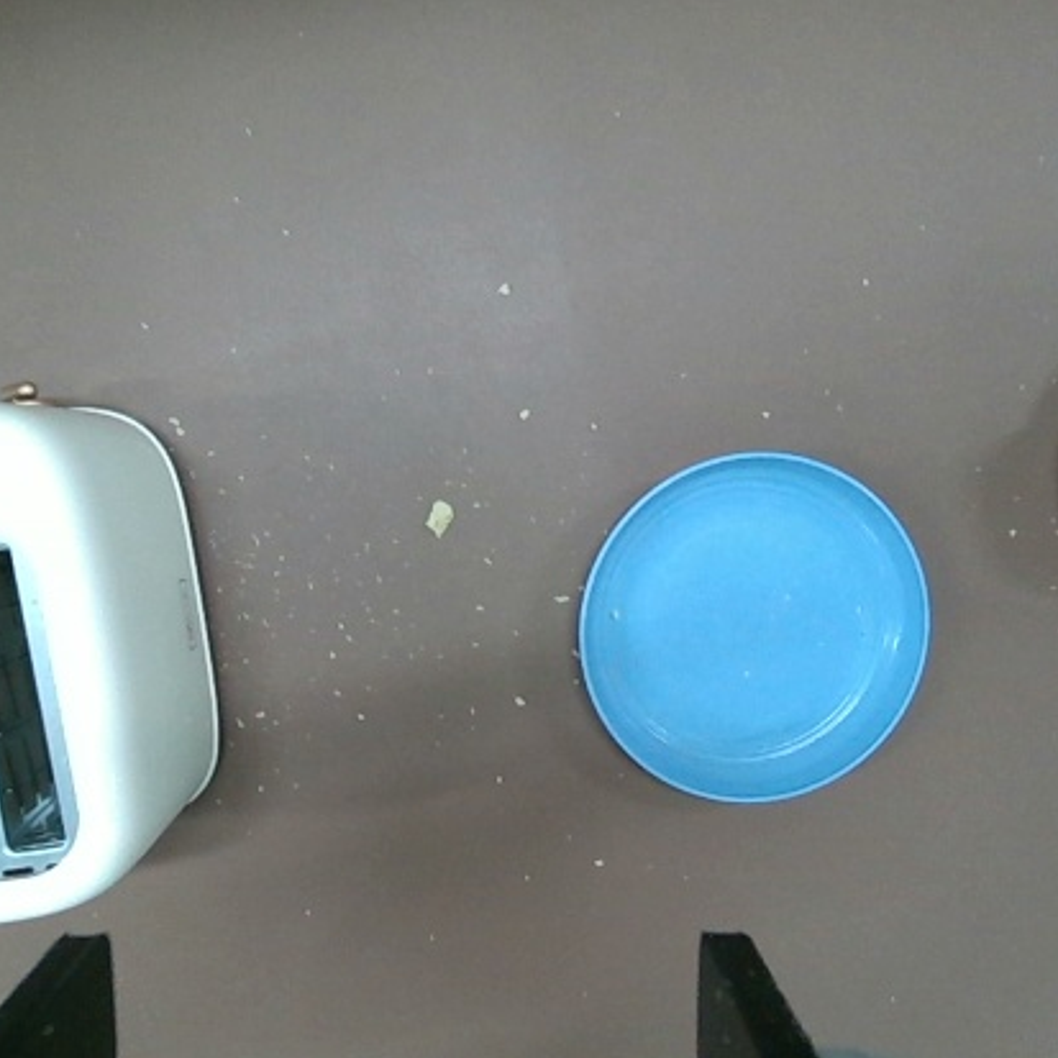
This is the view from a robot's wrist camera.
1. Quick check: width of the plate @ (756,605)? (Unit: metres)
I'd estimate 0.196 metres.
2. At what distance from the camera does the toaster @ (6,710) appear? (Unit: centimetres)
Its depth is about 43.4 centimetres.
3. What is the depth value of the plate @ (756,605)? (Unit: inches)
Its depth is about 22.4 inches.
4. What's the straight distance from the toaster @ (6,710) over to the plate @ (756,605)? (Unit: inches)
My estimate is 15.5 inches.
